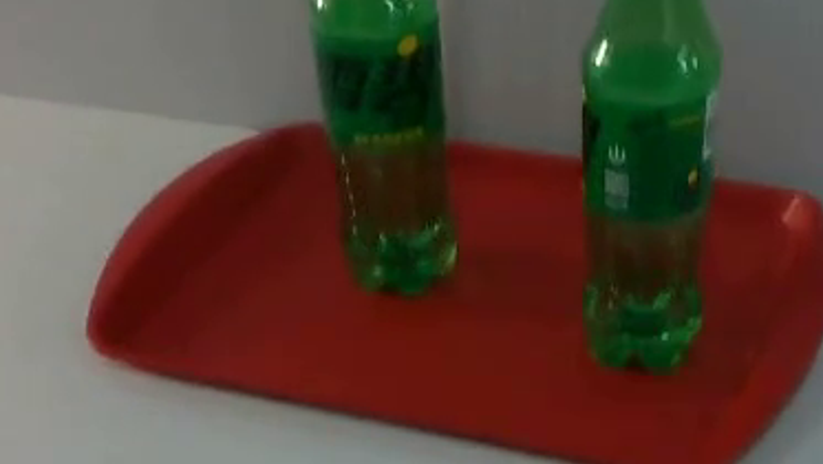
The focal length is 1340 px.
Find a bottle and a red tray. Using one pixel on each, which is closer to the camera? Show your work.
Bottle: at (652, 65), depth ≈ 57.6 cm
Red tray: at (226, 288), depth ≈ 75.6 cm
Depths: 57.6 < 75.6
Closer: bottle
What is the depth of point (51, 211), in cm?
83.8
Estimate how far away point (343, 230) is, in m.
0.74
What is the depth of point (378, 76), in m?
0.65
